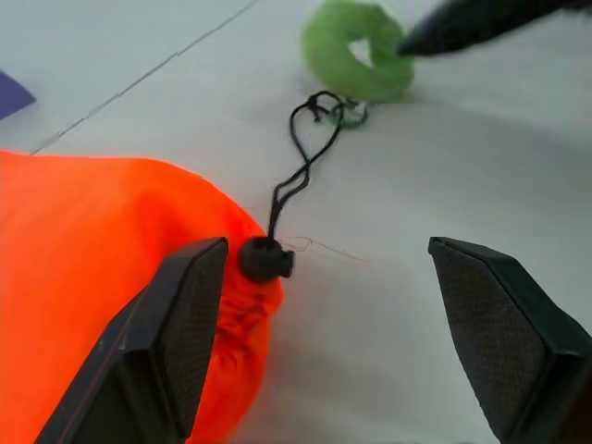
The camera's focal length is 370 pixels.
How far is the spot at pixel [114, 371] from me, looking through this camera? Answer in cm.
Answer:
Roughly 5.6 centimeters.
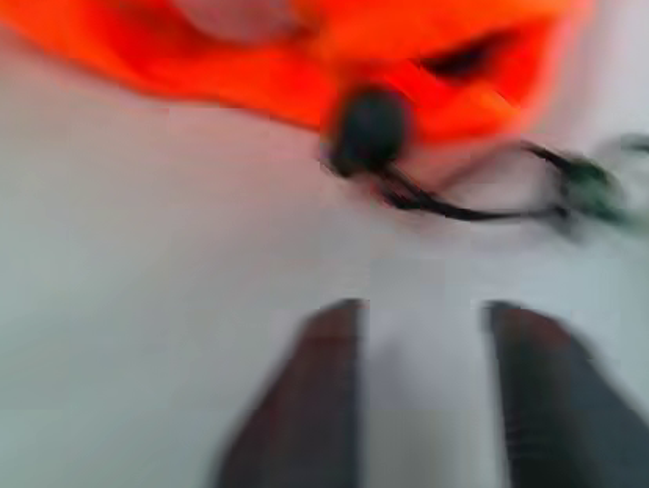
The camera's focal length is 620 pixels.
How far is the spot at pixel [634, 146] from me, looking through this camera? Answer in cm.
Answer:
Roughly 16.3 centimeters.
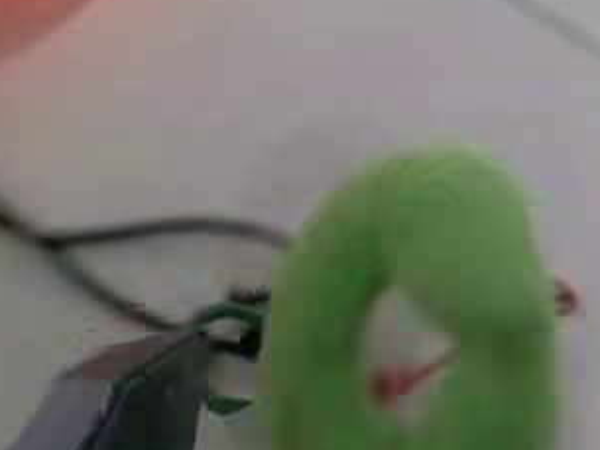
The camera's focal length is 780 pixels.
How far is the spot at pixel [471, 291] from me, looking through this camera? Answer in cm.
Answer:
Roughly 10.6 centimeters.
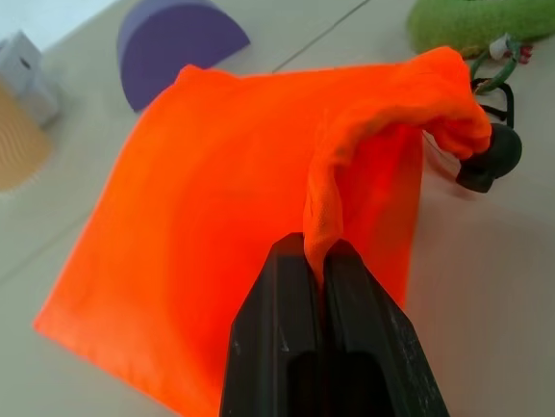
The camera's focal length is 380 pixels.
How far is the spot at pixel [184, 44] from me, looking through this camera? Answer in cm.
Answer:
Roughly 28.8 centimeters.
